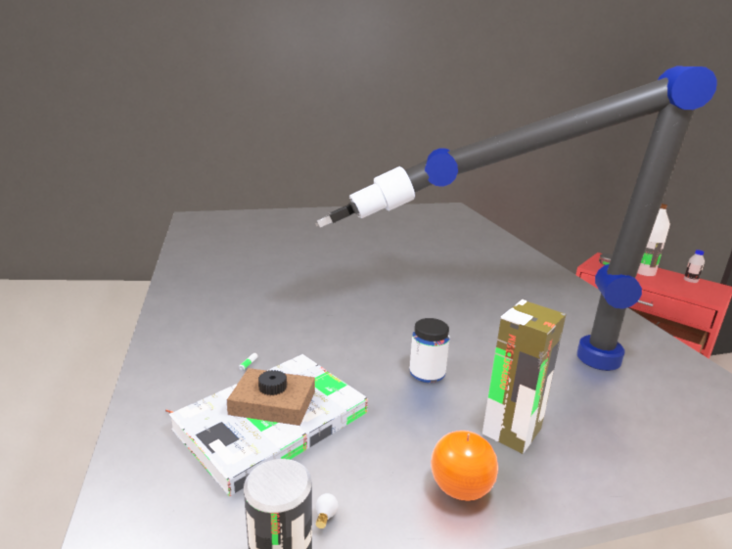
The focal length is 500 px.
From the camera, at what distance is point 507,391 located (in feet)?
2.260

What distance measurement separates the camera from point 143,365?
0.869m

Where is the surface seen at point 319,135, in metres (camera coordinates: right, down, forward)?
(-0.265, -0.795, 2.820)

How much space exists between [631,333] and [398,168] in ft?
1.985

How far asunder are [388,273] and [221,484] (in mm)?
741

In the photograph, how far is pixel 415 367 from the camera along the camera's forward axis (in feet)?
2.774

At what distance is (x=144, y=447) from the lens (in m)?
0.690

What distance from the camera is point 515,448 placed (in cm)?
70.8

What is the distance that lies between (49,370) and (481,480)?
2253 mm

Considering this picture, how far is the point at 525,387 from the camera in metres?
0.668

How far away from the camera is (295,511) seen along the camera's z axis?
1.541ft

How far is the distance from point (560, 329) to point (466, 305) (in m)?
0.456

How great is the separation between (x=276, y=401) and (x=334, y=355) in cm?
22.7

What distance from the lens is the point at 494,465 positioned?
606 mm

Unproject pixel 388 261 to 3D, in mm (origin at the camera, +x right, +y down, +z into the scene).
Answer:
(63, -35, 1355)

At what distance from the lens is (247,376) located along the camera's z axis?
0.757 meters

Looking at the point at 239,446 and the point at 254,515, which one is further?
the point at 239,446

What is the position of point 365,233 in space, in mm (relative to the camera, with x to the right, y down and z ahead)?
(-1, -131, 1569)

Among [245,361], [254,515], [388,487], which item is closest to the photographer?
[254,515]

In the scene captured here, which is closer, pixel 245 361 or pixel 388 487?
pixel 388 487

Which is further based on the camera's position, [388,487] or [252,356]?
[252,356]

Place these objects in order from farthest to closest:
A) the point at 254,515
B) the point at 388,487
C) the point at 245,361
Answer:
the point at 245,361 → the point at 388,487 → the point at 254,515

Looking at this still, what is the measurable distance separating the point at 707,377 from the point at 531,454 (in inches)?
17.13
